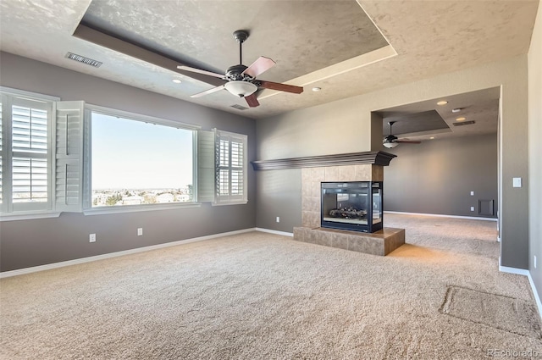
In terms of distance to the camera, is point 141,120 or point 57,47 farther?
point 141,120

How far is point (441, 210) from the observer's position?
8984mm

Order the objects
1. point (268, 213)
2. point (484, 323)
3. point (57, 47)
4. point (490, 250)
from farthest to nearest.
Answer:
1. point (268, 213)
2. point (490, 250)
3. point (57, 47)
4. point (484, 323)

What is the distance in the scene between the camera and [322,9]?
2.73 metres

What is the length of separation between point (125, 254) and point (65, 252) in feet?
2.69

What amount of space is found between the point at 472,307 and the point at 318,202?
3164 millimetres

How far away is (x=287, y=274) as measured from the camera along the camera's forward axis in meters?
3.30

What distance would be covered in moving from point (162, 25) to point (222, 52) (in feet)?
2.78

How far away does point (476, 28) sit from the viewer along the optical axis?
2.75m

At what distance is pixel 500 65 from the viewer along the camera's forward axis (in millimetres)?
3482

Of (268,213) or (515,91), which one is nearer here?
(515,91)

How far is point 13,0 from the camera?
2414 mm

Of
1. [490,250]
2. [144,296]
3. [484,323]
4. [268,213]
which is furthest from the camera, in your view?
[268,213]

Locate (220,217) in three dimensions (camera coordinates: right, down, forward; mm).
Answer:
(-1131, 836, 5801)

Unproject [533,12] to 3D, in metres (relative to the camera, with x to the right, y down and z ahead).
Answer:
(2.53, -1.62, 2.49)

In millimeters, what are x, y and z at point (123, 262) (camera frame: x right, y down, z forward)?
(-2235, 1242, 3908)

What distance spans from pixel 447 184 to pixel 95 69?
1016 centimetres

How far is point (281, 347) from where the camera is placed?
1835mm

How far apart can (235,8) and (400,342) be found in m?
3.37

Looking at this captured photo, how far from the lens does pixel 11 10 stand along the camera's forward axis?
2.55 m

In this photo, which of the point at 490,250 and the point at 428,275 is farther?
the point at 490,250

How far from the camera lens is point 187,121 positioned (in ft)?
17.3

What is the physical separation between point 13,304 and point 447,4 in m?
5.06
